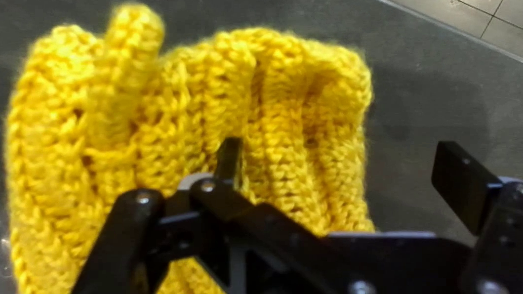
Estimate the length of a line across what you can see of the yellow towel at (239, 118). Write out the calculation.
Real size ≈ 15.0 cm
Edge pixels: (6, 167), (370, 92)
Size in pixels = √((370 − 6)² + (167 − 92)²) = 372 px
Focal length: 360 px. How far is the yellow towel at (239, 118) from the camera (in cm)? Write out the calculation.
Distance from the camera = focal length × real size / size in pixels = 360 × 15.0 / 372 = 14.5 cm
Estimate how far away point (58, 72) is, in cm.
13.7
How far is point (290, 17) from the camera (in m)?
0.160
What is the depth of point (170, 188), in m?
0.148
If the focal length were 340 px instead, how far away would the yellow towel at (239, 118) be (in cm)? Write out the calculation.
Distance from the camera = focal length × real size / size in pixels = 340 × 15.0 / 372 = 13.7 cm
